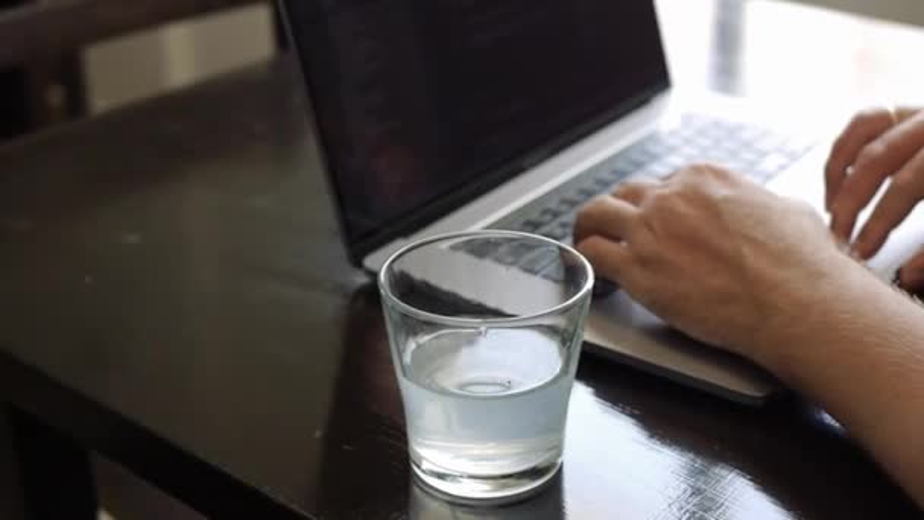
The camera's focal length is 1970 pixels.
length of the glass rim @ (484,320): 85 mm
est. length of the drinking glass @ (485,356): 104 mm
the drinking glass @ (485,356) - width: 72 mm
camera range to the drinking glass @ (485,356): 778 mm
